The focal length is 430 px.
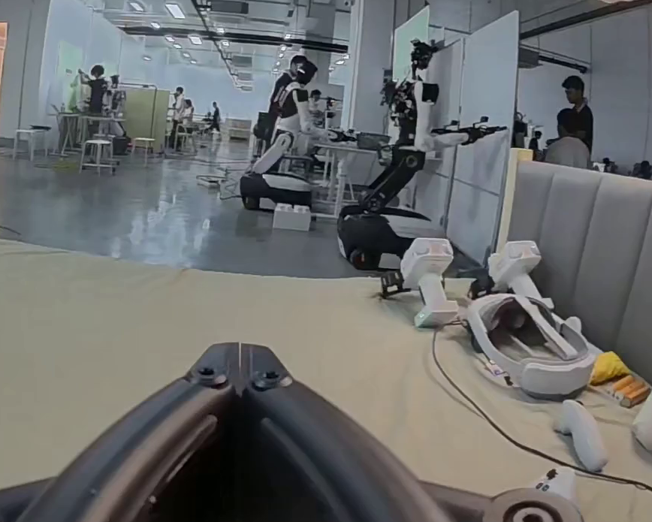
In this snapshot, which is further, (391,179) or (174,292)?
(391,179)

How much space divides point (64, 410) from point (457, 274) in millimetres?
2683

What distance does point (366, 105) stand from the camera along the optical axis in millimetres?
5624

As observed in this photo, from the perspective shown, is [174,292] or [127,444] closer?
[127,444]

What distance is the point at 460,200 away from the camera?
131.08 inches

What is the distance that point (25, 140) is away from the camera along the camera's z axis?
5190 millimetres

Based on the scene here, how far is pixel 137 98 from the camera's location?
583.4 centimetres

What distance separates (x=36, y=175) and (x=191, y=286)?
14.475 feet

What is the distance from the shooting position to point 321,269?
8.979 ft

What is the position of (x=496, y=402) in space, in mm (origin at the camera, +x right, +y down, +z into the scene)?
(274, 234, 645)

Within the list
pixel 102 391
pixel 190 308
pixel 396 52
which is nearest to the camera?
pixel 102 391

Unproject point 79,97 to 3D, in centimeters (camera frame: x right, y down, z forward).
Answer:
(-404.4, -258.6, 581.5)

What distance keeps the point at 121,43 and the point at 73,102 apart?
129.0cm

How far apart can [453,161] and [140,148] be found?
191.39 inches

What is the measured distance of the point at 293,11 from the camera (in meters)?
6.562

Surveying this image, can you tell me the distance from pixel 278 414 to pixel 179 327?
716 mm

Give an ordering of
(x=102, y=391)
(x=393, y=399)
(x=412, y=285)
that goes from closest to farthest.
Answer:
1. (x=102, y=391)
2. (x=393, y=399)
3. (x=412, y=285)

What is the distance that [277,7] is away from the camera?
6546 mm

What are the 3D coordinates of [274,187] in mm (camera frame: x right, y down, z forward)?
(-474, -679, 3904)

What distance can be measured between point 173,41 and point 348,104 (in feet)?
10.331

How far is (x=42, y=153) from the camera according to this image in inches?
206.06

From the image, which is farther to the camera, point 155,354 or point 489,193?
point 489,193

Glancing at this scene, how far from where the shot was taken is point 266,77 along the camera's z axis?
6.430m
